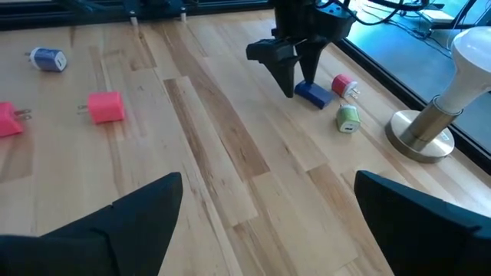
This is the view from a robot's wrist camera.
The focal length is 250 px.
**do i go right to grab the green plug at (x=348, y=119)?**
Yes.

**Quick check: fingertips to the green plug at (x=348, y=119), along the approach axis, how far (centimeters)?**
27.6 cm.

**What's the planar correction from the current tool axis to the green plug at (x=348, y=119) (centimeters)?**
Right by 14.0 cm; down by 5.4 cm.

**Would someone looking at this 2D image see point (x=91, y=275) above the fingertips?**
No.

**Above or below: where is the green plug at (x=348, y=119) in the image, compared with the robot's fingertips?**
Above.

